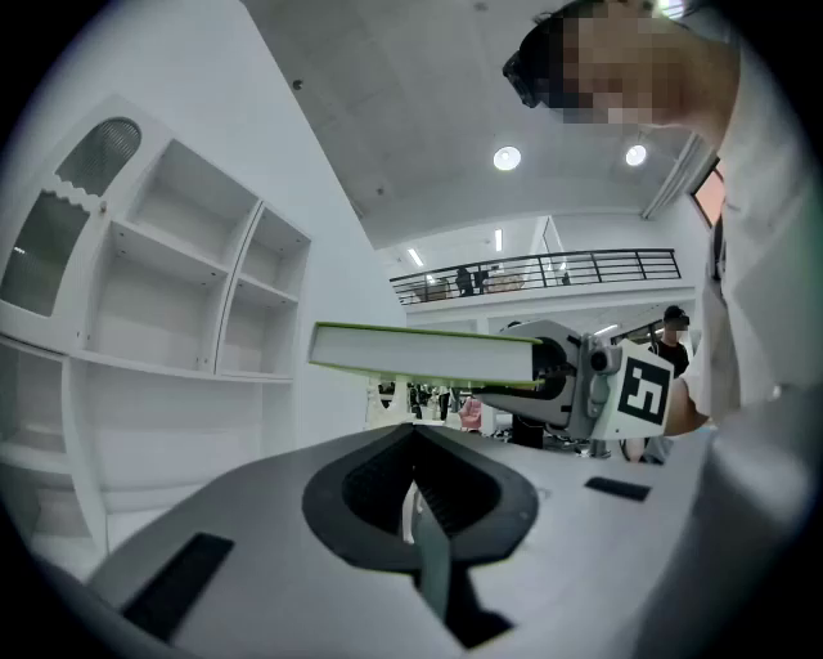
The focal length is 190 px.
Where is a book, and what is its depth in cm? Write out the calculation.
Location: (418, 355)
Opposite edges: (421, 381), (425, 330)
Size in the image = sqrt((425 - 421)^2 + (381 - 330)^2) = 51 px
Physical size ≈ 3.0 cm
Distance = focal length * physical size / size in the image = 190 * 3.0 / 51 = 11.2 cm
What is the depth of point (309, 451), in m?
0.063
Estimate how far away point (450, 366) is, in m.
0.113
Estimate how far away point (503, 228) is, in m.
4.932
